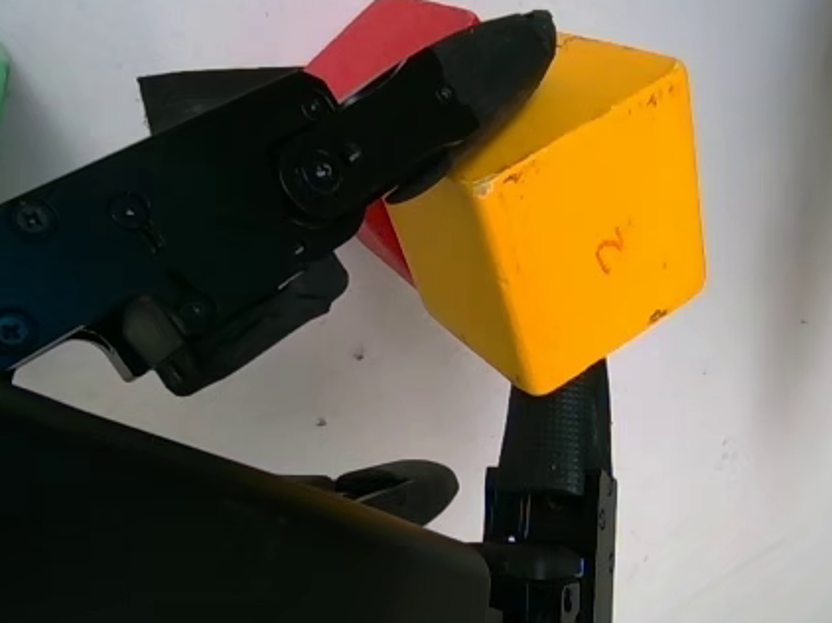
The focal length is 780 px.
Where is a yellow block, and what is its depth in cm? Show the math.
Location: (572, 219)
Edge pixels: (459, 338), (691, 98)
Apparent size = √((691 − 459)² + (338 − 98)²) = 334 px
Real size ≈ 6.0 cm
Distance = focal length × real size / apparent size = 780 × 6.0 / 334 = 14.0 cm
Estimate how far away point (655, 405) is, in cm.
33.4
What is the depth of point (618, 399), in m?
0.321
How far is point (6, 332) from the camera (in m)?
0.072
